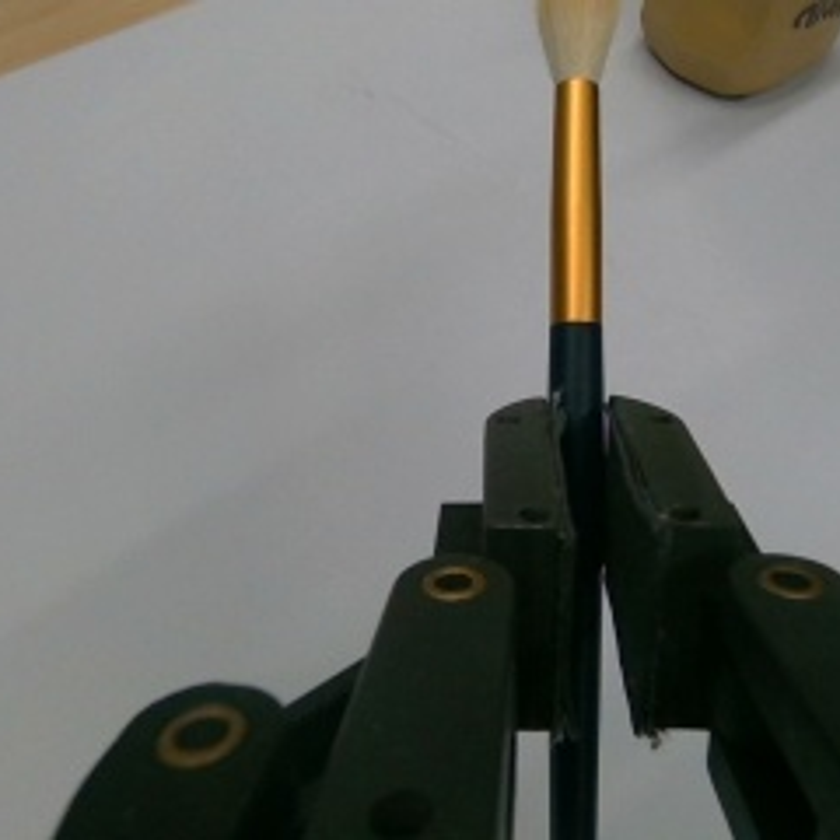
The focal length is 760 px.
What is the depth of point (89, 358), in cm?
23.5
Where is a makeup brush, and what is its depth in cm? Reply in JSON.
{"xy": [575, 789], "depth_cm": 9.0}
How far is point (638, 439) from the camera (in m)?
0.09
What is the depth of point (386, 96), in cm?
29.9
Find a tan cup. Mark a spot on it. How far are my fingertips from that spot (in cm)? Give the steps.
Where the fingertips would meet: at (565, 470), depth: about 11.4 cm
Tan cup: at (733, 43), depth: about 27.7 cm
Ahead = object depth - fingertip depth = 27.7 - 11.4 = 16.3 cm
Right of the fingertips: about 7.5 cm
Down from the fingertips: about -14.5 cm
Total distance = sqrt(ahead^2 + right^2 + down^2) = sqrt(16.3^2 + 7.5^2 + (-14.5)^2) = 23.1 cm
